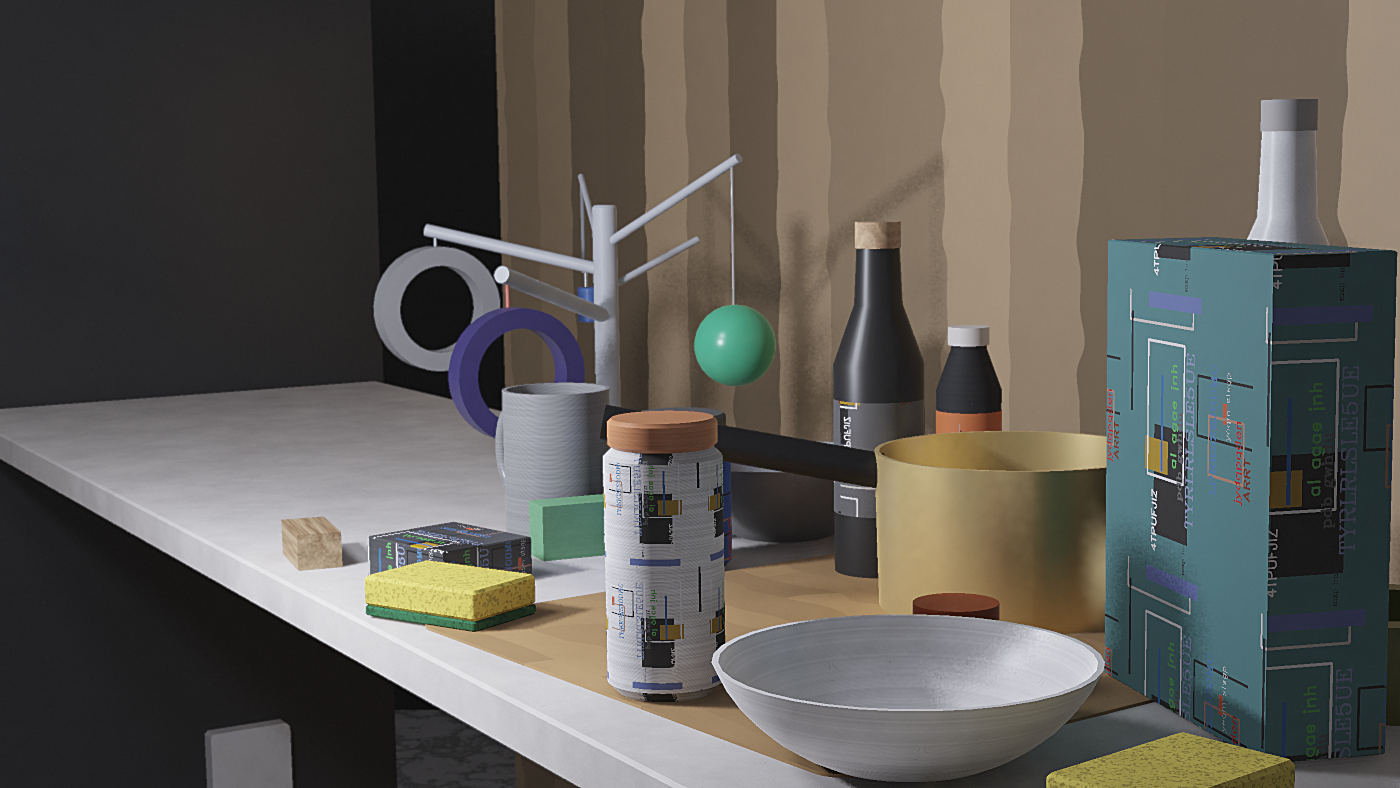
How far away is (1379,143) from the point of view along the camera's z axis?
1.407m

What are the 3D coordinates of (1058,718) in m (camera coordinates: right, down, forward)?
(0.155, 0.140, 0.878)

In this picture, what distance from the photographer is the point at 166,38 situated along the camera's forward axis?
2390mm

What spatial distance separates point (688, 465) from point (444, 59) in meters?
3.271

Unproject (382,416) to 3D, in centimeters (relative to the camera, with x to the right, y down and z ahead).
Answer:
(-34.6, 2.5, 221.1)

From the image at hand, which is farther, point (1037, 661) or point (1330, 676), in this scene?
point (1037, 661)

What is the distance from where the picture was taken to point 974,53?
178.2 cm

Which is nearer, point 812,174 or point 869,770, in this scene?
point 869,770

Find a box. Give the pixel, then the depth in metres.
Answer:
[1252, 487], 0.910 metres

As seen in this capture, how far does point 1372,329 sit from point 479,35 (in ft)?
11.199

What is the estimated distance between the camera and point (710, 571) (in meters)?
1.029

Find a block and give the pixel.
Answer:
(311, 543)

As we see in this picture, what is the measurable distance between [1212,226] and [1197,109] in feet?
0.298

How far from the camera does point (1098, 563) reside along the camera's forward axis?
116.6cm

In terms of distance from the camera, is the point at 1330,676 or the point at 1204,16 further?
the point at 1204,16

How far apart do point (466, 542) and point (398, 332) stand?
455mm

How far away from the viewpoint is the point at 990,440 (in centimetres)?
131.5

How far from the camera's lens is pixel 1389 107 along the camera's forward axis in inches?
54.99

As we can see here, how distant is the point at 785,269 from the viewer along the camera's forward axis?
2.071 m
